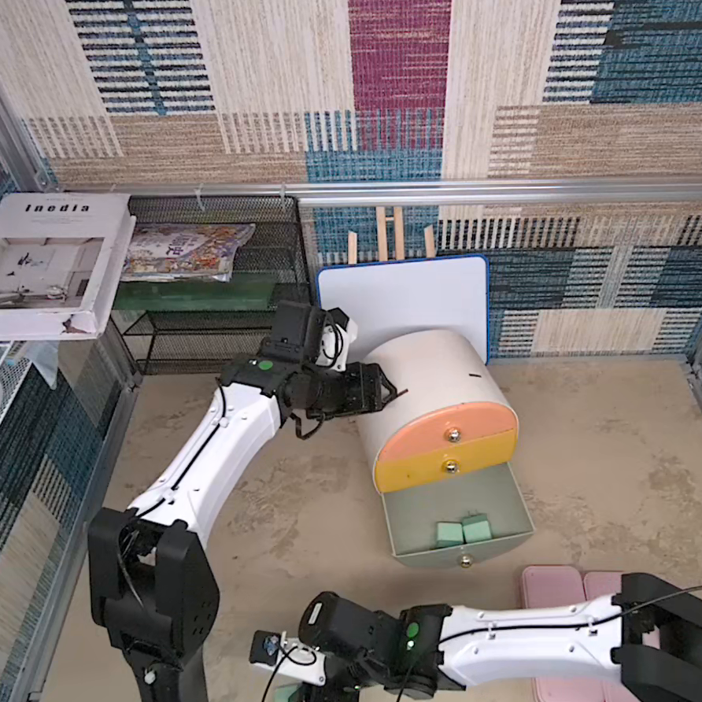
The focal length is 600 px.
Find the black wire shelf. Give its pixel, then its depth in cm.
(207, 282), 83.0 cm
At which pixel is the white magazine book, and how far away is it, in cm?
(44, 266), 76.4 cm
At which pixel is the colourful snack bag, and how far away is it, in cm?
(192, 251), 85.4 cm
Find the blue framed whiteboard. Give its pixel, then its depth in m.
(450, 294), 1.069 m
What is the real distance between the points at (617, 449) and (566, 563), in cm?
27.1
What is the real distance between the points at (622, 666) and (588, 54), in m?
0.79
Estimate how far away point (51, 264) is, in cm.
76.9
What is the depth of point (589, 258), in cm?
109.4
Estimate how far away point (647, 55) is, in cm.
81.9
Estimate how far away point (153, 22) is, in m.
0.77
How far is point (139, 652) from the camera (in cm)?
54.0
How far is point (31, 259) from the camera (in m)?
0.77
